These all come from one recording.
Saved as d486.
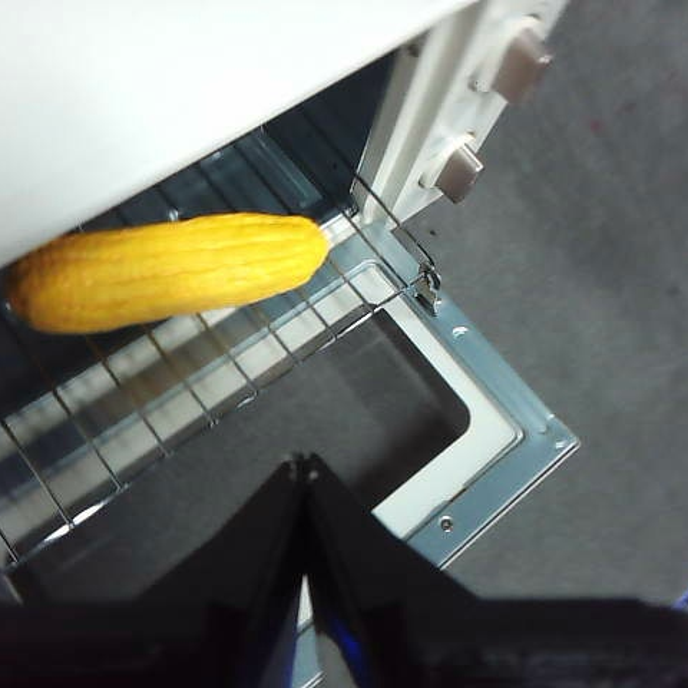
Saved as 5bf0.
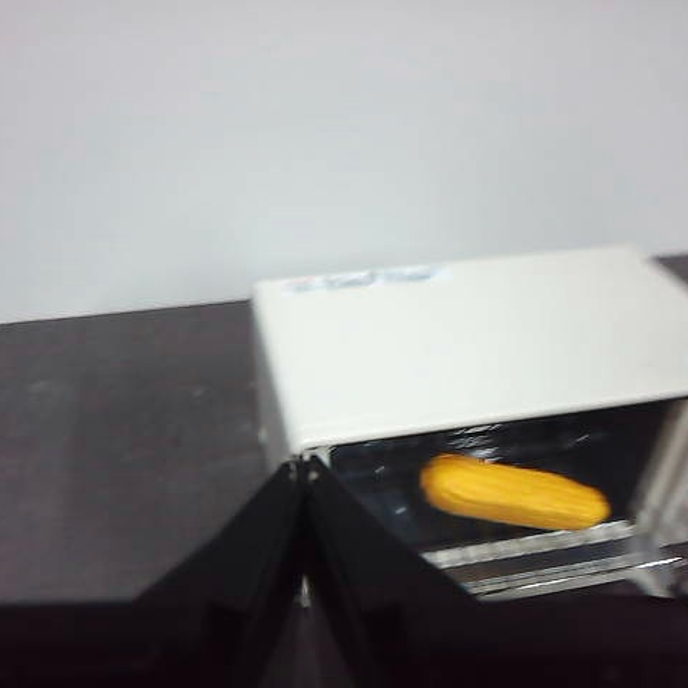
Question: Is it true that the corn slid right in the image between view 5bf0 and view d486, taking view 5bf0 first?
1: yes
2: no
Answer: 2

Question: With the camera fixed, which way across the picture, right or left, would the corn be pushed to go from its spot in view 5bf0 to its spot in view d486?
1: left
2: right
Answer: 1

